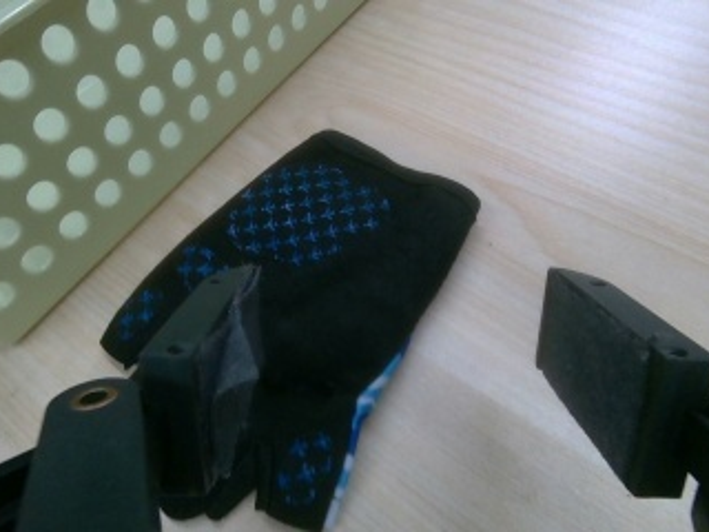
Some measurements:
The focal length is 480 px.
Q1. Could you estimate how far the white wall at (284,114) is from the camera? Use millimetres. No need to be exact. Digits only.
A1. white wall not visible

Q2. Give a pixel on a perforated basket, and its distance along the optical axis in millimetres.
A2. (54,142), 136 millimeters

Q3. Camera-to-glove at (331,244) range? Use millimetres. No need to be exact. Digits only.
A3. 156

